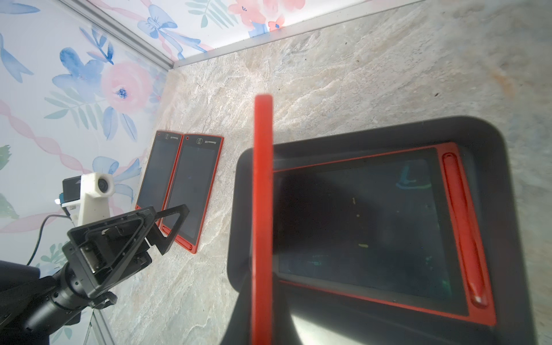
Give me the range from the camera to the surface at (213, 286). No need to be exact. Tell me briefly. Looks like 0.34 metres.
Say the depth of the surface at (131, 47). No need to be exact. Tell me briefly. Looks like 0.55 metres.
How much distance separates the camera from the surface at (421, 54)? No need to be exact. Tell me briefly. The surface at (421, 54) sits about 0.22 metres away.
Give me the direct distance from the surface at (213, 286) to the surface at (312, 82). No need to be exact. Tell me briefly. Straight line: 0.36 metres.
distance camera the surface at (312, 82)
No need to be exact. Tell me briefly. About 0.31 metres from the camera.
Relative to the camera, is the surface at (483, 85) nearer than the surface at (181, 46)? yep
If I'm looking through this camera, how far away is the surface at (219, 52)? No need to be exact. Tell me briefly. The depth is 0.48 metres.
